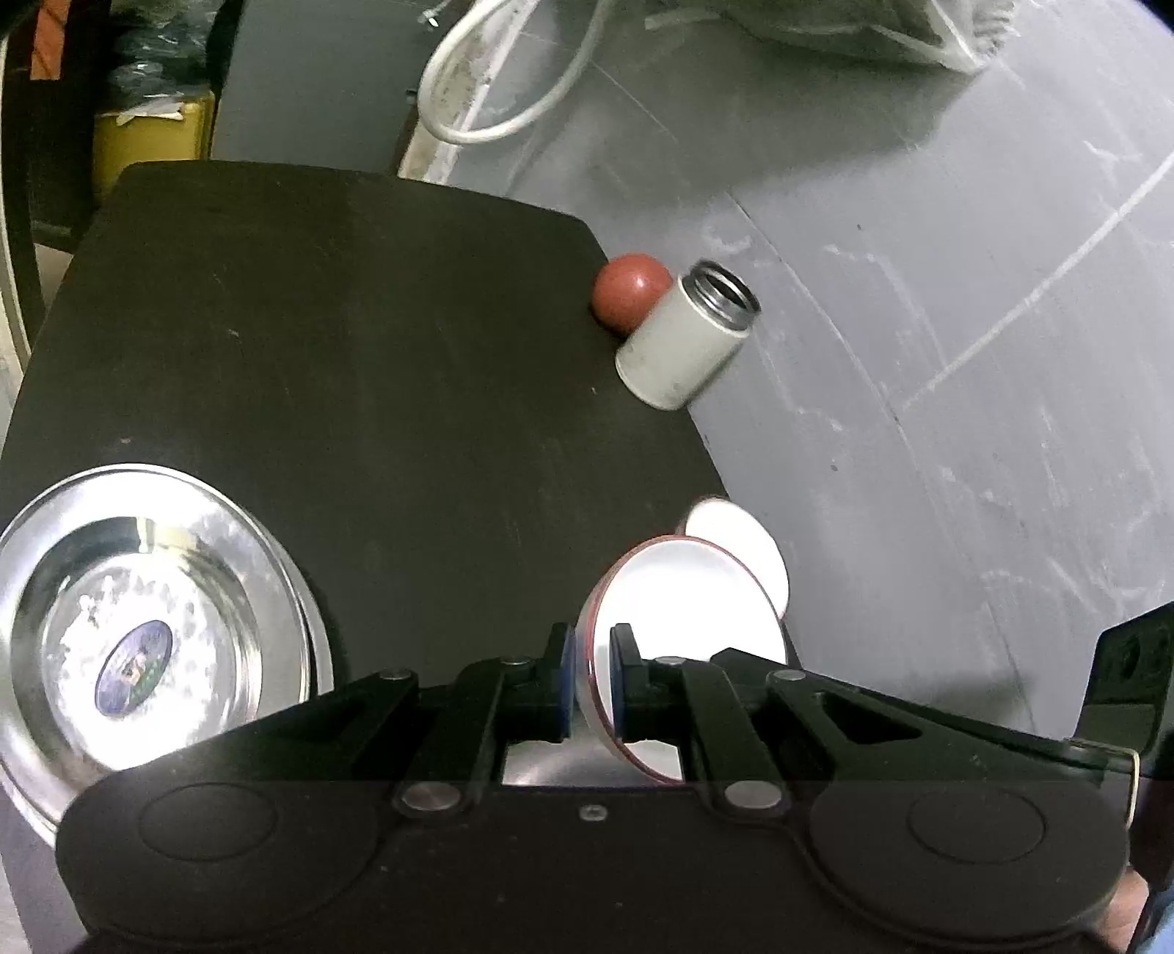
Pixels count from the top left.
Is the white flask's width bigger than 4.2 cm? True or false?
true
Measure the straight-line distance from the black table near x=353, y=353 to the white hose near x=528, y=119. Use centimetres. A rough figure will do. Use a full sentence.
The distance of the black table from the white hose is about 45 cm.
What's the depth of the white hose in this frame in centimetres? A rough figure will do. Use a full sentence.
The distance between the lens and the white hose is 54 cm.
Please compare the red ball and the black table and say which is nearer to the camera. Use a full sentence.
When the red ball and the black table are compared by distance to the camera, the closer is the black table.
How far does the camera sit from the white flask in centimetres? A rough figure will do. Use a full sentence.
Looking through the camera, the white flask is about 37 cm away.
